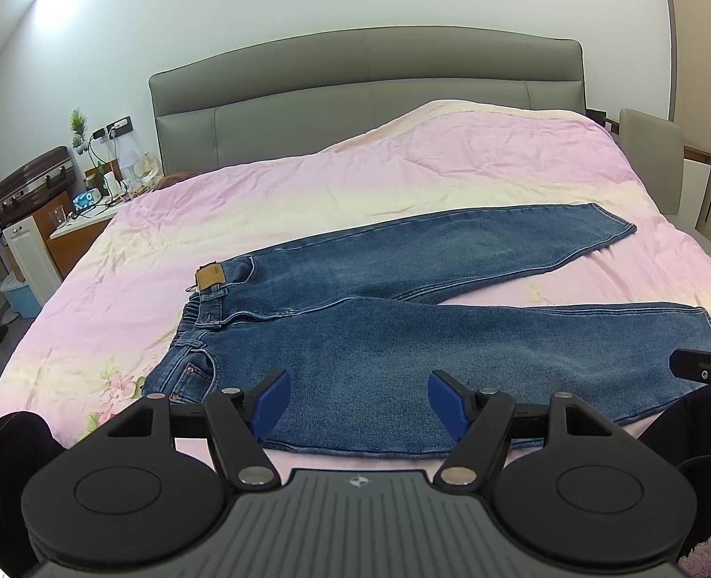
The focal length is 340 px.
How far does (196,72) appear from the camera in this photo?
110.0cm

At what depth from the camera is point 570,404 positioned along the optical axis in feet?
0.264

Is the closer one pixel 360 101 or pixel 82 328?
pixel 82 328

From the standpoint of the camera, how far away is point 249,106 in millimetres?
1153

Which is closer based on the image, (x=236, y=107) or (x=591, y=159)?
(x=591, y=159)

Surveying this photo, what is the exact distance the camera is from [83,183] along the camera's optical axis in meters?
1.409

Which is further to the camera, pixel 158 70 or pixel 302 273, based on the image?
pixel 158 70

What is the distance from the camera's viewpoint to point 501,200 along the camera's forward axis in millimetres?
703

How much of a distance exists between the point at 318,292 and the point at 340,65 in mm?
1021

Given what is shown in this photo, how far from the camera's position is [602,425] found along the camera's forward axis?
0.068 m

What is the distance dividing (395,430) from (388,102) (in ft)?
3.794

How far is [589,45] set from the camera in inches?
41.28

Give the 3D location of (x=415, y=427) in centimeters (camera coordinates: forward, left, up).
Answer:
(33.7, -6.3, -14.8)

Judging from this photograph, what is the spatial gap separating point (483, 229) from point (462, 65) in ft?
2.900

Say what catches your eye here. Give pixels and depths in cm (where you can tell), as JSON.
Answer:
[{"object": "suitcase", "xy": [32, 179]}, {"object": "blue bin", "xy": [20, 299]}, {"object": "grey headboard", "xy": [366, 78], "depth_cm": 110.9}, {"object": "pink bedspread", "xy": [311, 189], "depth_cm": 78.9}, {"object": "nightstand", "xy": [80, 221], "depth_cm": 121.8}]

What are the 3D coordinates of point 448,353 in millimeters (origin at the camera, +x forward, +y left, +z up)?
(419, -119, -82)

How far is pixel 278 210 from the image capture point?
73.5 cm

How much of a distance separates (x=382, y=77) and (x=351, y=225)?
0.823 metres
